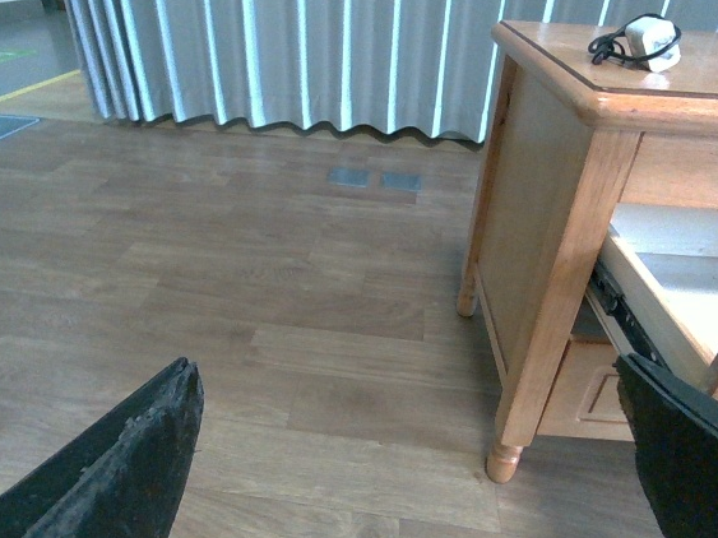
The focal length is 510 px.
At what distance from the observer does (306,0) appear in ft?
5.416

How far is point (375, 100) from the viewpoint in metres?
1.824

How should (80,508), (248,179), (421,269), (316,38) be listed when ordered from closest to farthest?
(80,508) < (421,269) < (248,179) < (316,38)

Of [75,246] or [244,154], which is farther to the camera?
[244,154]

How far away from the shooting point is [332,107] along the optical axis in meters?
1.858

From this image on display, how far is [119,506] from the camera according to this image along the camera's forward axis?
6.9 centimetres

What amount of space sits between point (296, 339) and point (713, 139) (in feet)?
2.261

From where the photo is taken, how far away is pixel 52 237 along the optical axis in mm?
1195

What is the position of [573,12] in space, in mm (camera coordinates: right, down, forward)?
(654, -784, 1557)

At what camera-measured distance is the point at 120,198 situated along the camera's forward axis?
139.6 centimetres

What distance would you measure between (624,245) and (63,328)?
0.917m

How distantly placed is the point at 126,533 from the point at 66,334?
3.190 feet

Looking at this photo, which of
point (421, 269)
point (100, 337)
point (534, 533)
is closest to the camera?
point (534, 533)

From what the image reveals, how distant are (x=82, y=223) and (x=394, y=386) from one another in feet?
3.030

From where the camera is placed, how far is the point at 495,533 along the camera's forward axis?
0.616m

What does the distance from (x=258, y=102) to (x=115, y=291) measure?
1.063m

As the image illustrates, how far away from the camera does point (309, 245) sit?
1214mm

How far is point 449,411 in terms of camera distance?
0.783m

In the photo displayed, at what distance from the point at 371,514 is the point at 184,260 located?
72.4 centimetres

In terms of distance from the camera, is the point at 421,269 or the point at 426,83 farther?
the point at 426,83

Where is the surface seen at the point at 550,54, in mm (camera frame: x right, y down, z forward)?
(183, -206, 489)

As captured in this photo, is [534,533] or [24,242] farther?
[24,242]

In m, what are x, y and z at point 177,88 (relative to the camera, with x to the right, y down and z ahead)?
(-0.660, -0.657, 1.846)
